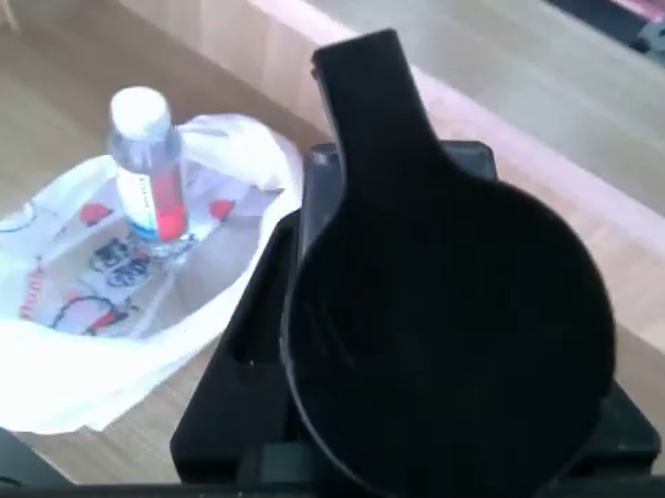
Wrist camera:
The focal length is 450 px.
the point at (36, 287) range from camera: 0.425 m.
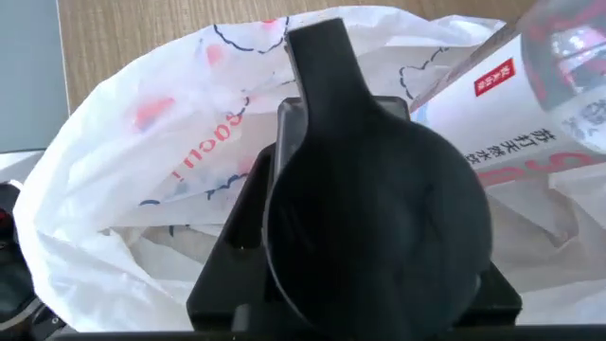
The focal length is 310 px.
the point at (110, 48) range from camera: 0.201 m.
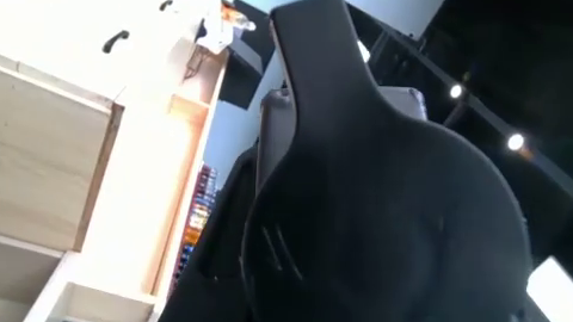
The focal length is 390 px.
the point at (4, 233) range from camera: 0.666 m.
